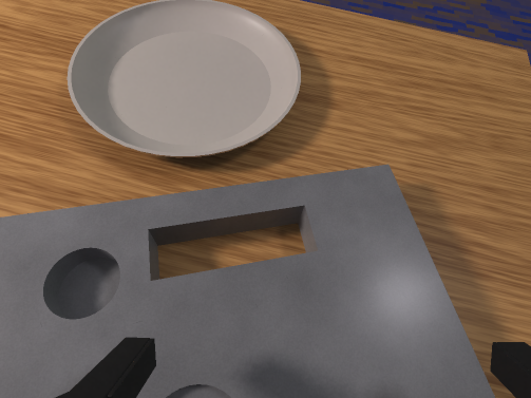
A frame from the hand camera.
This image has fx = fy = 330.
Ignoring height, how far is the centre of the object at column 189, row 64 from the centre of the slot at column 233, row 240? 13.4 centimetres
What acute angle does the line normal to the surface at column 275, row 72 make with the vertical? 30°
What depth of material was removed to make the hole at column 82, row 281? 1.4 centimetres
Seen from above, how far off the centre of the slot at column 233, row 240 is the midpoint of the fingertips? 6.1 centimetres
